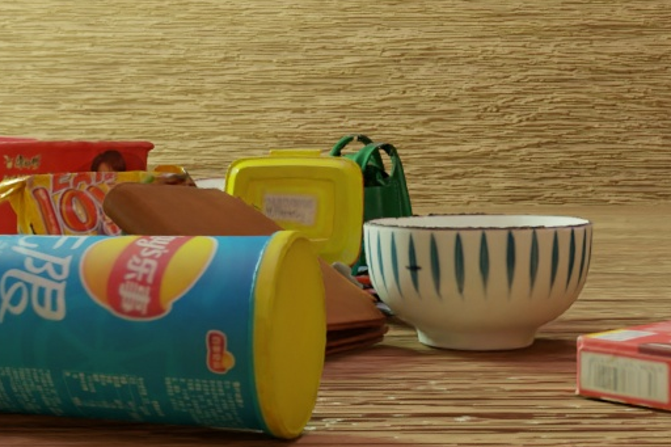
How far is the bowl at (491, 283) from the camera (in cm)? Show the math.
Endpoints: (368, 273), (589, 273)
Actual size ~ 11.6 cm
Apparent size = 589 - 368 = 221 px
Focal length ~ 1200 px
Depth = focal length * actual size / apparent size = 1200 * 11.6 / 221 = 63.0 cm
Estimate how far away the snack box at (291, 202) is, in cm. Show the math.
Endpoints: (231, 163), (360, 251)
Actual size ~ 10.4 cm
Apparent size = sqrt((360 - 231)**2 + (251 - 163)**2) = 156 px
Depth = focal length * actual size / apparent size = 1200 * 10.4 / 156 = 80.0 cm
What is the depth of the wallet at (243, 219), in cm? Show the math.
Endpoints: (122, 184), (382, 337)
Actual size ~ 15.6 cm
Apparent size = sqrt((382 - 122)**2 + (337 - 184)**2) = 302 px
Depth = focal length * actual size / apparent size = 1200 * 15.6 / 302 = 62.0 cm
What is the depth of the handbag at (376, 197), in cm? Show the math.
Endpoints: (340, 138), (365, 271)
Actual size ~ 12.2 cm
Apparent size = sqrt((365 - 340)**2 + (271 - 138)**2) = 135 px
Depth = focal length * actual size / apparent size = 1200 * 12.2 / 135 = 108.4 cm
